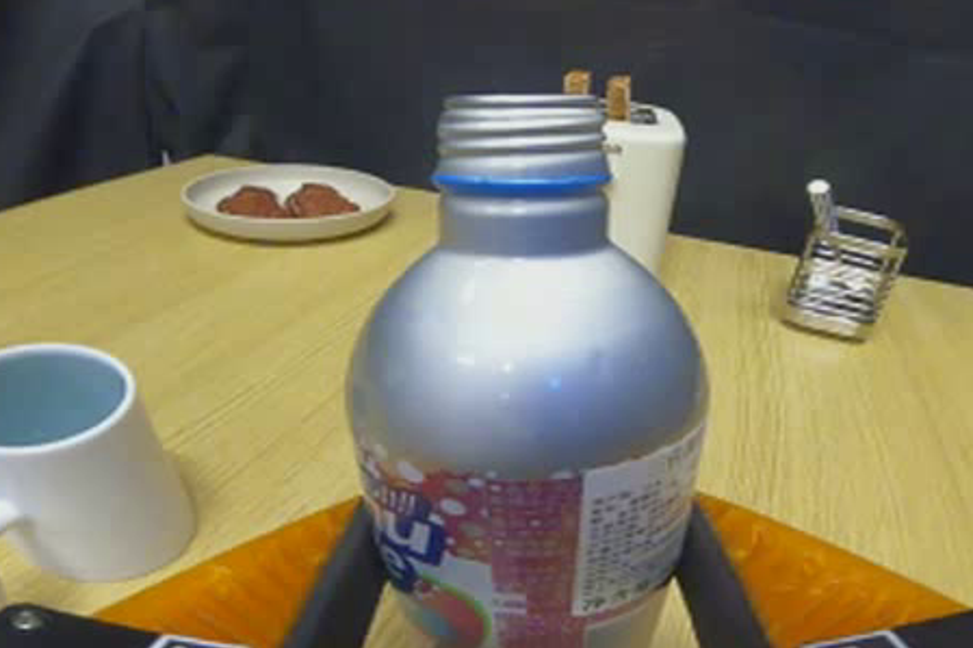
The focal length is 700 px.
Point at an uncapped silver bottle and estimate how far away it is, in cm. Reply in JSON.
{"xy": [525, 410], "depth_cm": 10.3}
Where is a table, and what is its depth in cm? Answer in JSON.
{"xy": [948, 475], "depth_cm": 32.4}
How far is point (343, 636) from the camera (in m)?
0.105
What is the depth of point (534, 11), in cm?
77.5
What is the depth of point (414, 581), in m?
0.123
